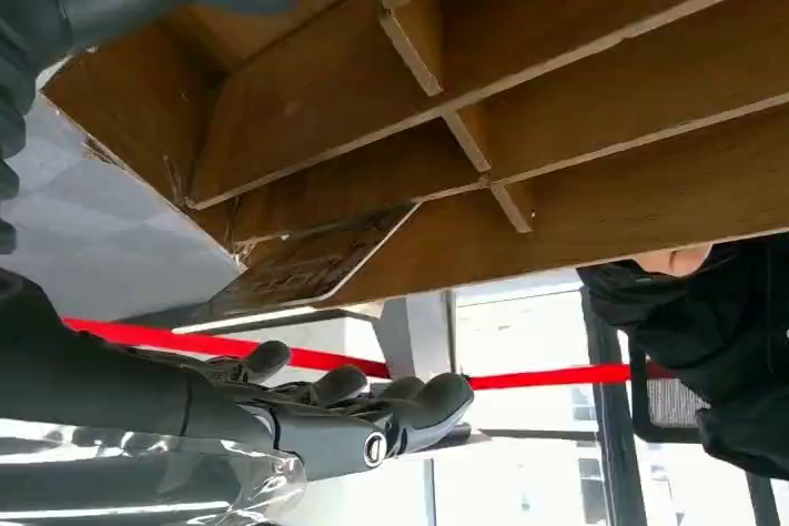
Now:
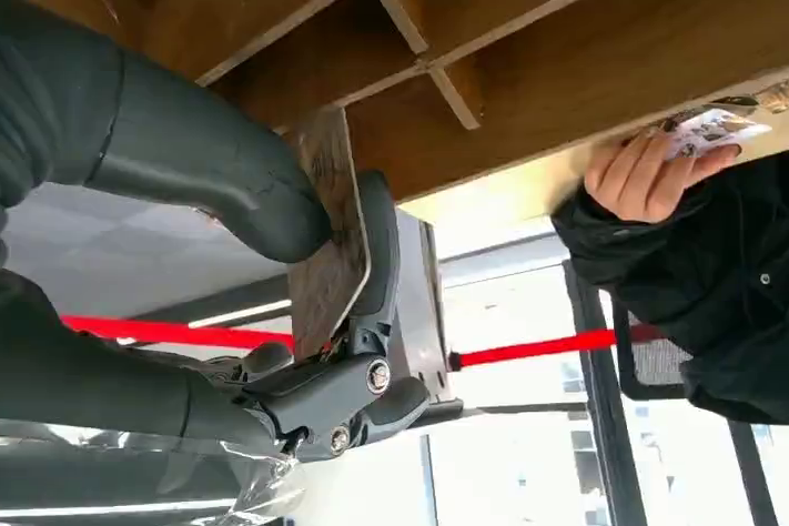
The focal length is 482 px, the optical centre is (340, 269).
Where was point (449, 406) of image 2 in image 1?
[460, 430]
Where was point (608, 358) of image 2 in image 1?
[621, 393]
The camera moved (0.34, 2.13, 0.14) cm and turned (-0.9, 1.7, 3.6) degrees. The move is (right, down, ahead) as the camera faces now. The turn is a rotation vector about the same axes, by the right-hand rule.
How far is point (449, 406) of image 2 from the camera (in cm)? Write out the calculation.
Same point in image 1: (460, 430)
Lens distortion: small
Corrected for the turn = (460, 430) rotated by (0.9, -1.7, -3.6) degrees = (454, 413)
Disparity in y = 413 − 406 = 7 px, too small to triangulate
Depth by eye ≈ 131.3 cm
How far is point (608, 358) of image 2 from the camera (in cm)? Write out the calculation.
Same point in image 1: (621, 393)
Lens distortion: small
Corrected for the turn = (621, 393) rotated by (0.9, -1.7, -3.6) degrees = (608, 366)
Disparity in y = 366 − 358 = 8 px, too small to triangulate
Depth by eye ≈ 308.1 cm
